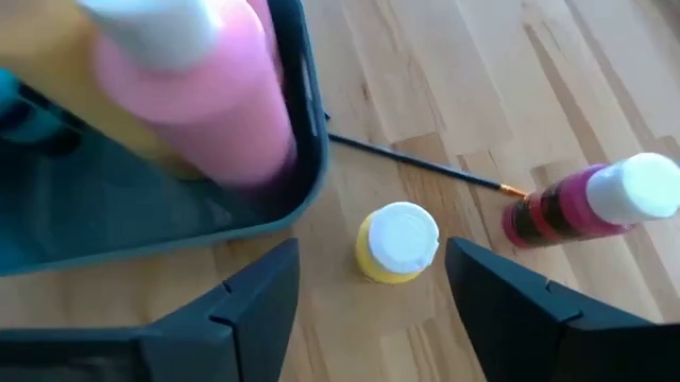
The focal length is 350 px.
Query: To tow the white cap at pixel (402, 229) farther from the yellow bottle at pixel (46, 28), which way should the robot drag it, left or right?
Result: Right.
Query: Which way would a fan aimed from the yellow bottle at pixel (46, 28) at the smooth plastic bottle at pixel (185, 65) push the air, left or right as seen by the camera?
Result: Right.
Query: For a person standing opposite the camera and facing it, which side of the smooth plastic bottle at pixel (185, 65) is the white cap at pixel (402, 229) on from their point of view, left or right?
Result: Left.
